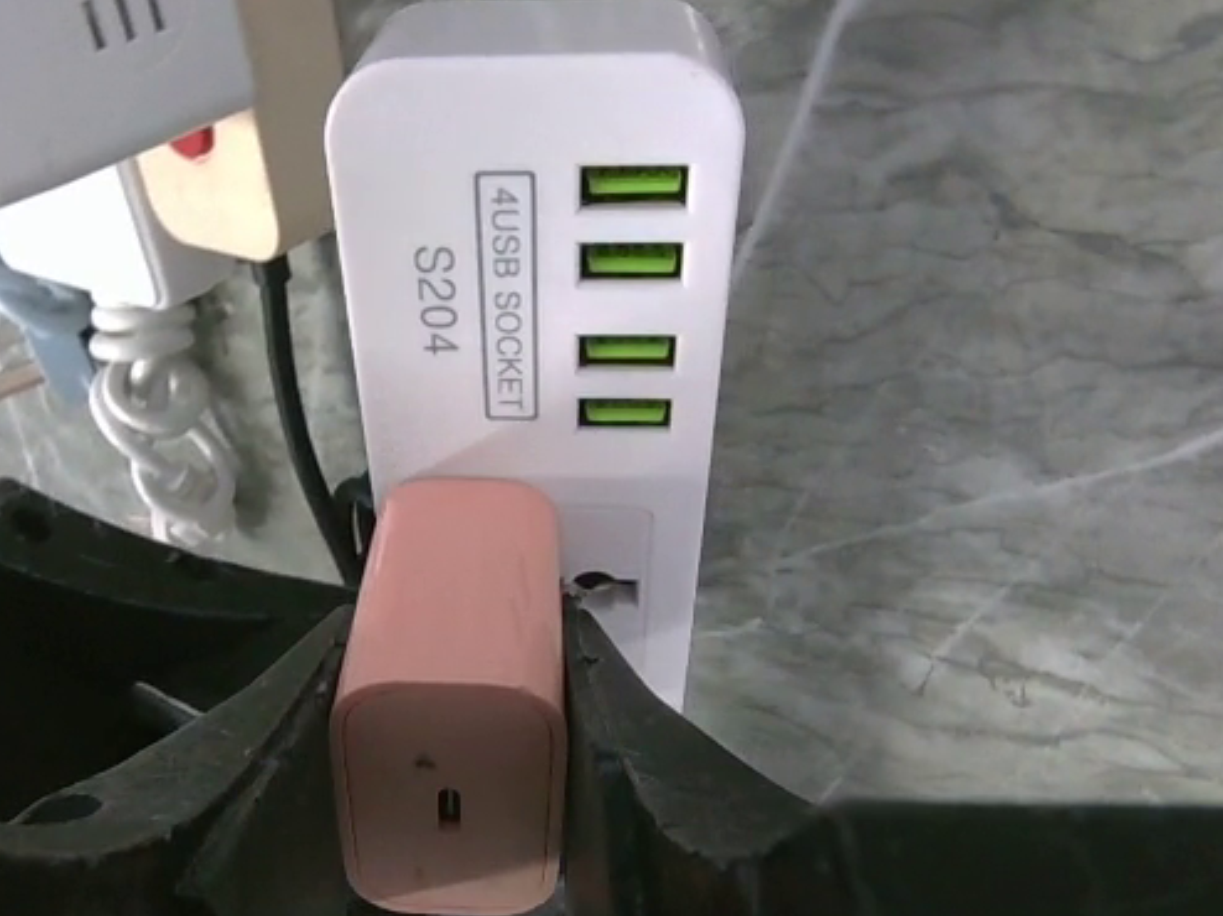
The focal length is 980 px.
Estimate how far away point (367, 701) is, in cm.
11.0
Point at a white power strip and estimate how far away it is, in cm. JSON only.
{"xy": [533, 154], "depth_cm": 11.3}
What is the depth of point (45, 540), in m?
0.18
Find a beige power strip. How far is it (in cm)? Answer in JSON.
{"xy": [246, 199], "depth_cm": 21.4}
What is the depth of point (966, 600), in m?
0.20
